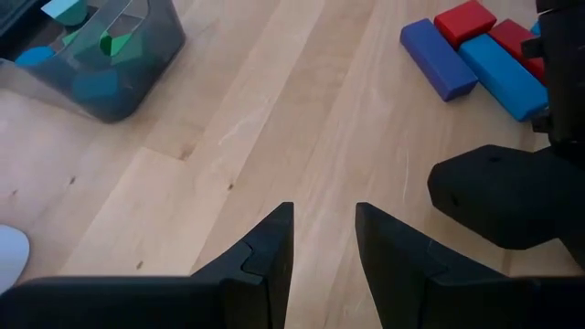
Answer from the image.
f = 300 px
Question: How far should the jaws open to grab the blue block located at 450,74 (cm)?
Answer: 2.9 centimetres

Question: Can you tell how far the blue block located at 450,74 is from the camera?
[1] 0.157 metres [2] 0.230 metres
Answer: 2

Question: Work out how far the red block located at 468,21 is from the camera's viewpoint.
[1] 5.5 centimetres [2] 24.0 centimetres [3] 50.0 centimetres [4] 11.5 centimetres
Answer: 2

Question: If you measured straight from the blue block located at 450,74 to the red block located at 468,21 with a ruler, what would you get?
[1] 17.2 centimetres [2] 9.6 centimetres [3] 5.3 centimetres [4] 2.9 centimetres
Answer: 3

